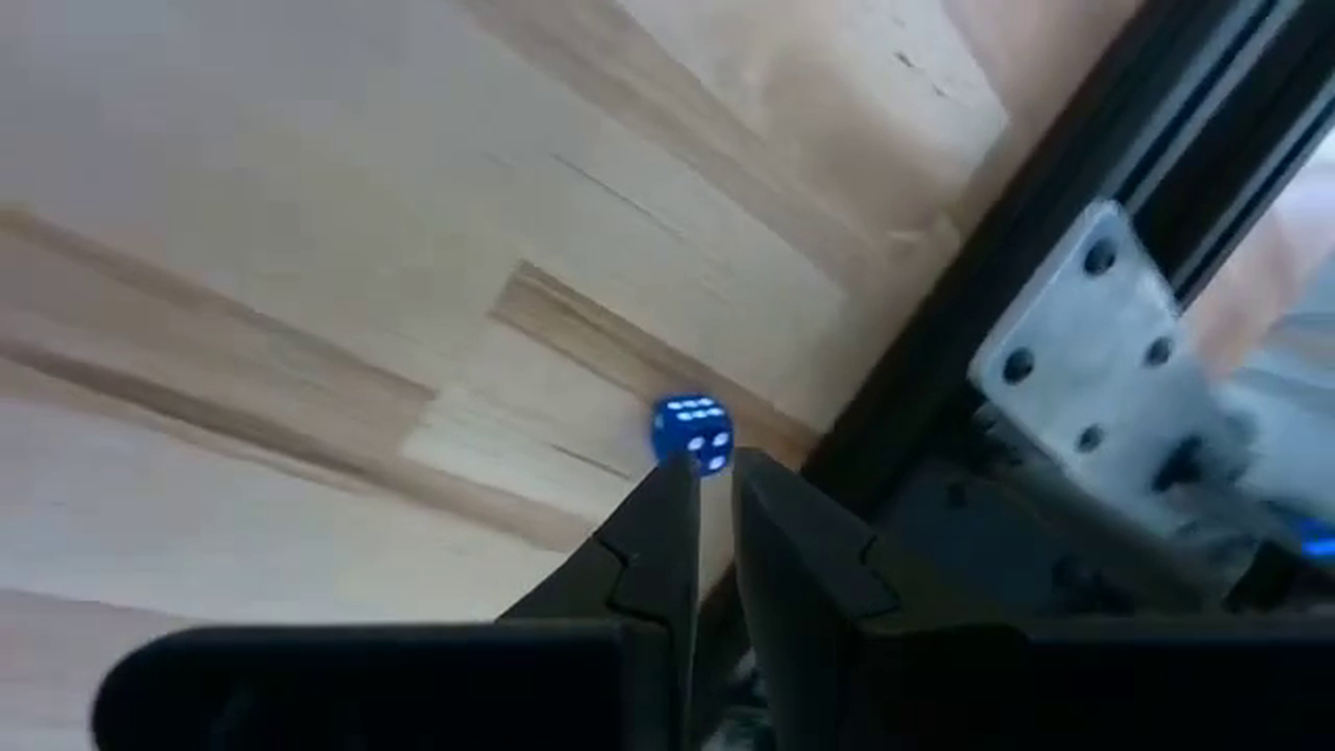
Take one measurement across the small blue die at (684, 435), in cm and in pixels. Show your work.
True span ≈ 1.9 cm
Edges: (651, 435), (733, 435)
Span in the image = 733 - 651 = 82 px
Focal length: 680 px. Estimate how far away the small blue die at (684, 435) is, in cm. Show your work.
Distance from the camera = focal length × true span / span in the image = 680 × 1.9 / 82 = 15.8 cm
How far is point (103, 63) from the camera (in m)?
0.087
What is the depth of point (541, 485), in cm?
14.6
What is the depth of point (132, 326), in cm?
10.1
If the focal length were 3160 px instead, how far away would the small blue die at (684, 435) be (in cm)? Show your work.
Distance from the camera = focal length × true span / span in the image = 3160 × 1.9 / 82 = 73.2 cm
